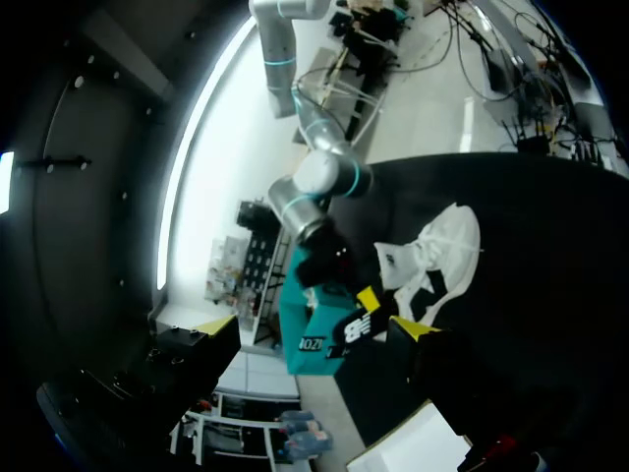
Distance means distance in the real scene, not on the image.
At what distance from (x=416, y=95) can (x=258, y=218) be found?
8.214ft

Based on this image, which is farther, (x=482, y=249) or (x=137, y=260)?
(x=137, y=260)

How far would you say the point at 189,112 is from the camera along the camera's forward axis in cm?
211.1

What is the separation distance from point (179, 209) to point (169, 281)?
4.509 ft

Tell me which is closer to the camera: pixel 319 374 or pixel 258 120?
pixel 319 374

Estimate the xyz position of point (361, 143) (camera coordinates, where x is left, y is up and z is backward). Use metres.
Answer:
(-0.676, 1.471, -2.792)

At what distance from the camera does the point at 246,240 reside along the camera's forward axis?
2855 millimetres

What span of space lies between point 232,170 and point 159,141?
1326 mm

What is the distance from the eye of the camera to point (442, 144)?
1.284 meters

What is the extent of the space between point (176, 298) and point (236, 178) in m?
2.511

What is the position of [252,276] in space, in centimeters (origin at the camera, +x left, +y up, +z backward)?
(94.3, -51.7, -295.5)

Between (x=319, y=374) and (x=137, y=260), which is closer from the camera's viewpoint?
(x=319, y=374)

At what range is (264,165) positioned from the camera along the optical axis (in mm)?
2924

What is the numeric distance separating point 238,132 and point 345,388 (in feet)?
10.817

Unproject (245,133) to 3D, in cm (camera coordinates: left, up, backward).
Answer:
(107.1, 165.4, -272.2)

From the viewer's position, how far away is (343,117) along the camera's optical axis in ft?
9.966

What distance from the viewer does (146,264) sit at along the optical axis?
2.597 metres

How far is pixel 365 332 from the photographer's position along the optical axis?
32.0 cm

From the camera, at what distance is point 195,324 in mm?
2989

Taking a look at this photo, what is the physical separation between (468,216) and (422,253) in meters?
0.101

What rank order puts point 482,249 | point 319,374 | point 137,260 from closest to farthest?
1. point 482,249
2. point 319,374
3. point 137,260

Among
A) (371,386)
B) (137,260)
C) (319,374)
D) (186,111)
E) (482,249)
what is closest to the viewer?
(482,249)

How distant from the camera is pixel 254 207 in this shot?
2706 millimetres
